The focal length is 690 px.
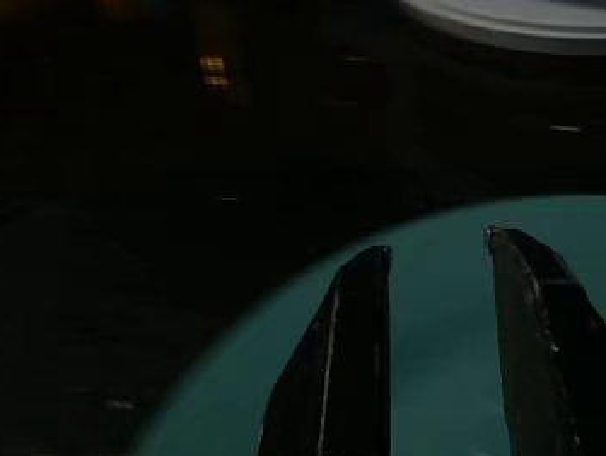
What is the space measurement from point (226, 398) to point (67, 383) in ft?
0.22

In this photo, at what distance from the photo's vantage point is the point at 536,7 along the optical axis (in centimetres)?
32.3

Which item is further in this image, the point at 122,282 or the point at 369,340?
the point at 122,282

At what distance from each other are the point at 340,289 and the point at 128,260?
7.22 inches

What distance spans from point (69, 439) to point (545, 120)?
0.686 feet

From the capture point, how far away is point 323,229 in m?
0.25

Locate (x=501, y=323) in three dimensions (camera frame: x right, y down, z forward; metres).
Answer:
(0.029, 0.014, 0.100)

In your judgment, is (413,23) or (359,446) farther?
(413,23)

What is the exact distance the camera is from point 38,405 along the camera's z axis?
0.21 m

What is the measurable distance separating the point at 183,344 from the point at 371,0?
0.879ft

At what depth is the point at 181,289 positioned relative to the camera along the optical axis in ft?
0.79

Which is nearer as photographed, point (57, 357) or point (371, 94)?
point (57, 357)

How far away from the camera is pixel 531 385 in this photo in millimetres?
81

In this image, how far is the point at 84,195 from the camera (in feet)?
0.98

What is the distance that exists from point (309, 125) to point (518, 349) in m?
0.23

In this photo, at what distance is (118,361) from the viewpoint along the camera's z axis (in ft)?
0.73

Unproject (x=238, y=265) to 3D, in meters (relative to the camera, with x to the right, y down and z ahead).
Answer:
(-0.022, 0.012, 0.246)

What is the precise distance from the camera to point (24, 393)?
0.718 ft

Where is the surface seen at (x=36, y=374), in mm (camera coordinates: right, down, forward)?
(-80, 43, 224)

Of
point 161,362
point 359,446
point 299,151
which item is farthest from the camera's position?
point 299,151

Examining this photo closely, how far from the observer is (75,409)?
0.21m

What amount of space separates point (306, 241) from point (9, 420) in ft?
0.34

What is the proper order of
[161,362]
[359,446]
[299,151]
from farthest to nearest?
[299,151], [161,362], [359,446]
